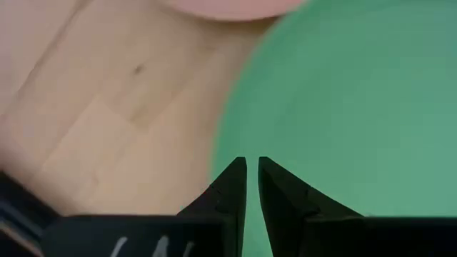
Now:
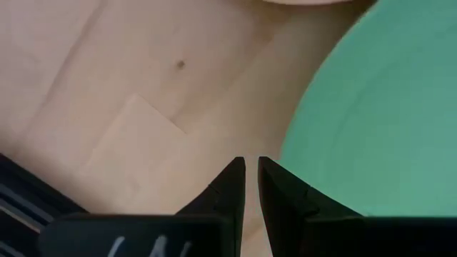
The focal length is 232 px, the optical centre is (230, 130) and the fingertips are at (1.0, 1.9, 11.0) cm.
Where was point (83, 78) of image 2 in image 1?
[52, 79]
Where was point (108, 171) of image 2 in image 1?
[70, 166]
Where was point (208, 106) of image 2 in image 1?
[161, 108]
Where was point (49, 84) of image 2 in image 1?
[21, 83]
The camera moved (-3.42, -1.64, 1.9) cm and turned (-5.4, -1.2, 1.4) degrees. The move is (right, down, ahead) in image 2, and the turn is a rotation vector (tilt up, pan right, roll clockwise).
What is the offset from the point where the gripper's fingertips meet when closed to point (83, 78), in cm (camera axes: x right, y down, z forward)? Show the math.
Match in image 1: (52, 79)
Lens distortion: small
Corrected for the turn = (52, 79) rotated by (5.4, 1.2, -1.4) degrees = (54, 61)
Parallax in x = 54 - 83 = -29 px
Pixels from centre = 54 - 230 = -176 px
Depth = (focal length · move right - pixels from centre · move ahead) / parallax = (232 · (-3.42) - (-176) · 1.9) / (-29) = (-793.44 - (-334.4)) / (-29) = -459.04 / (-29) = 15.8 cm
Right of the camera ≈ -10.2 cm
Down from the camera ≈ -3.6 cm
Offset = (right, down, depth) - fingertips = (-10.2, -3.6, 15.8) - (1.0, 1.9, 11.0) = (-11.2, -5.5, 4.8) cm
Would closing now pinch that exact spot? no
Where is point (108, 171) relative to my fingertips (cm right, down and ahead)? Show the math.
Match in image 1: (70, 166)
Lens distortion: small
Corrected for the turn = (70, 166) rotated by (5.4, 1.2, -1.4) degrees = (79, 147)
Parallax in x = 79 - 108 = -29 px
Pixels from centre = 79 - 230 = -151 px
Depth = (focal length · move right - pixels from centre · move ahead) / parallax = (232 · (-3.42) - (-151) · 1.9) / (-29) = (-793.44 - (-286.9)) / (-29) = -506.54 / (-29) = 17.5 cm
Right of the camera = (x - centre x) · depth / focal length = (108 - 230) · 17.5 / 232 = -9.2 cm
Down from the camera = (y - centre y) · depth / focal length = (171 - 130) · 17.5 / 232 = 3.1 cm
Offset = (right, down, depth) - fingertips = (-9.2, 3.1, 17.5) - (1.0, 1.9, 11.0) = (-10.2, 1.2, 6.5) cm
Would closing now pinch that exact spot? no
